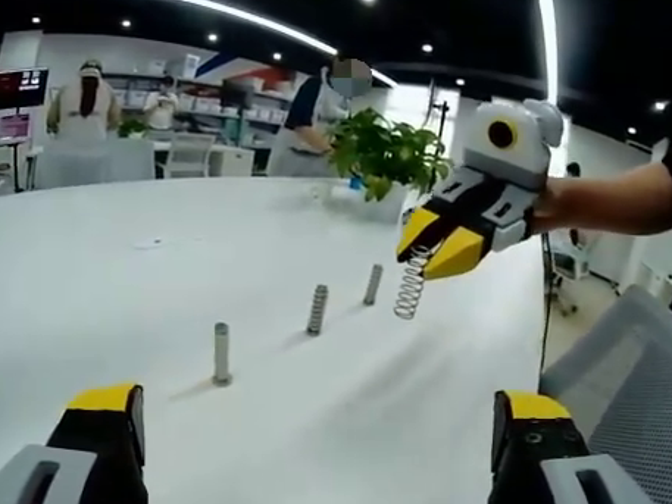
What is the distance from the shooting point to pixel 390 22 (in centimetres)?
341.5

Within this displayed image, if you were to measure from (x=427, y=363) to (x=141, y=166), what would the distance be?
115.1cm

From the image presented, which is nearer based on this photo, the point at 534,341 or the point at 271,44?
the point at 534,341

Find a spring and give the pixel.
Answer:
(410, 284)

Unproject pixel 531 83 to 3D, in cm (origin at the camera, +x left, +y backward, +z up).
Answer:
(-303.7, -357.9, 258.5)

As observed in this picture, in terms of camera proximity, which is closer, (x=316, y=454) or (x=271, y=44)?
(x=316, y=454)

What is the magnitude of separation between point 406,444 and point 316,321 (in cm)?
16.3

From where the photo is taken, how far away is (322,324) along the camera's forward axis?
353 mm

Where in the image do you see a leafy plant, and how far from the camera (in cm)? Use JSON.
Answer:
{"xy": [385, 150], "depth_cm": 85.4}

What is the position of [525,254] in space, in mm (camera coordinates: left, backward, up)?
(-637, -909, -11)

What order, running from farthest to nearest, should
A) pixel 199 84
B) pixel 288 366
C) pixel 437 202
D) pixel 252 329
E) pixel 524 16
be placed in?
pixel 199 84 → pixel 524 16 → pixel 252 329 → pixel 288 366 → pixel 437 202

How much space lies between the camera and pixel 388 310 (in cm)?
41.2

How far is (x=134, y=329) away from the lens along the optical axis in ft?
0.856

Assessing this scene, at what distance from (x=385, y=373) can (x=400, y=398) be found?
36mm

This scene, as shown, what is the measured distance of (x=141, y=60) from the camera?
11.931 feet

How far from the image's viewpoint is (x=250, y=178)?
4.224 ft

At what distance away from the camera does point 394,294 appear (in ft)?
1.525

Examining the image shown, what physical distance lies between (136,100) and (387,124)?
4.905m

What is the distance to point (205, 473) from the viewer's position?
0.149m
